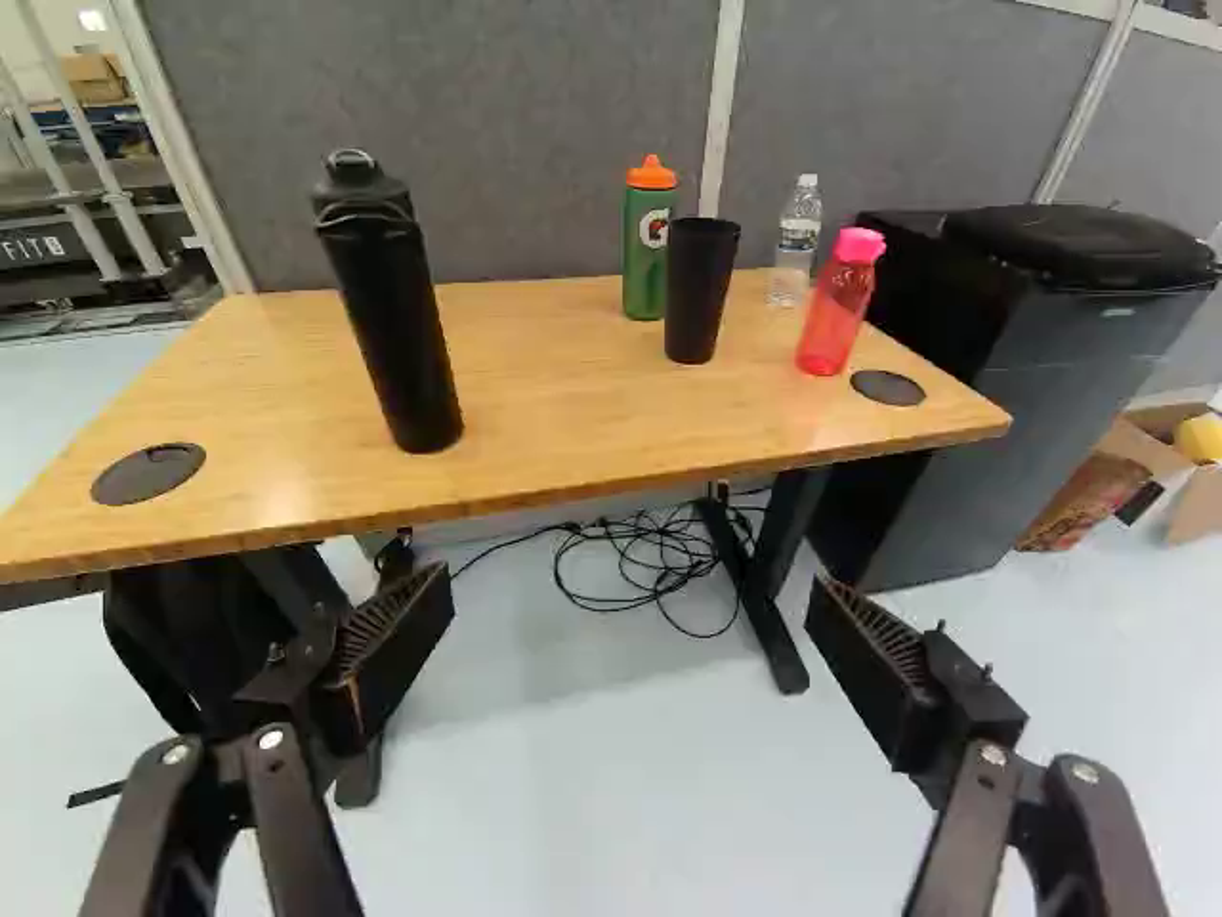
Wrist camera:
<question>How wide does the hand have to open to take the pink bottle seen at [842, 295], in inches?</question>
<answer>Roughly 2.6in.</answer>
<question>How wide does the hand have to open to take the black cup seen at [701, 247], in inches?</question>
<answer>Roughly 2.8in.</answer>
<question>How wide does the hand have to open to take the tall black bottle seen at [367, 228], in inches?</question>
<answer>Roughly 2.8in.</answer>
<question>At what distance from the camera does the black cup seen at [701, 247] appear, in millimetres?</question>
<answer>The camera is 532mm from the black cup seen at [701, 247].</answer>
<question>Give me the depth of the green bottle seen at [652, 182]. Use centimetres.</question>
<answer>Close to 62.3cm.</answer>
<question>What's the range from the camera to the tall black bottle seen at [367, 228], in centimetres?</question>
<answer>33.0cm, roughly.</answer>
